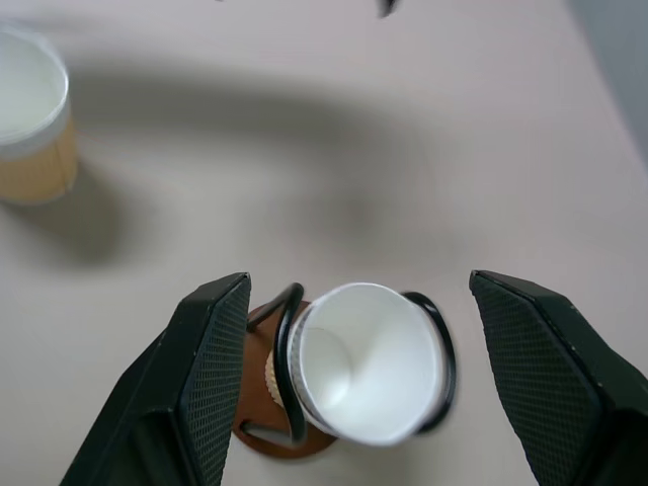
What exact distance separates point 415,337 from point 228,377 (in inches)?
5.79

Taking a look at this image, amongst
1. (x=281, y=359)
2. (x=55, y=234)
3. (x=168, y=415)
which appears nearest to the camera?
(x=168, y=415)

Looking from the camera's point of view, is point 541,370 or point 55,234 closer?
point 541,370

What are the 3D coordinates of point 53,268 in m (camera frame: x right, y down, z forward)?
(-0.171, 0.017, 0.254)

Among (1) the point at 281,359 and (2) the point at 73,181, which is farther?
(2) the point at 73,181

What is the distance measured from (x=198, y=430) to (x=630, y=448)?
6.6cm

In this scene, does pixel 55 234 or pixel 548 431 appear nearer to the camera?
pixel 548 431

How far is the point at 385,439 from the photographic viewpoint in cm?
17.9

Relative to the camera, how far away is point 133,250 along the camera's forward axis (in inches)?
10.89

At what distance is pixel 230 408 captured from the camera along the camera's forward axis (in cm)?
8.4

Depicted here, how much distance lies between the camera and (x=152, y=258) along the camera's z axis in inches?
11.01

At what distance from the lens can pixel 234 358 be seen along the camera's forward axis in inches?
3.48

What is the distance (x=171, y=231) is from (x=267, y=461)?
0.17m

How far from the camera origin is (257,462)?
260 millimetres

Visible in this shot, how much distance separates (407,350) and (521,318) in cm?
14.5

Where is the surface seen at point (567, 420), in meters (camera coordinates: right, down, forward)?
(0.041, 0.029, 0.065)

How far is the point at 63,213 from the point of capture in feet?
0.88

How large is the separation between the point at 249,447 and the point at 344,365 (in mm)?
82

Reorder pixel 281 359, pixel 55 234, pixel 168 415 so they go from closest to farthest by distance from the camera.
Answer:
1. pixel 168 415
2. pixel 281 359
3. pixel 55 234

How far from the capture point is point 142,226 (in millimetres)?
284

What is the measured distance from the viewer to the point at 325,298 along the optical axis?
0.678 ft

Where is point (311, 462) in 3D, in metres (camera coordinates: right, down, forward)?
(-0.005, 0.150, 0.272)
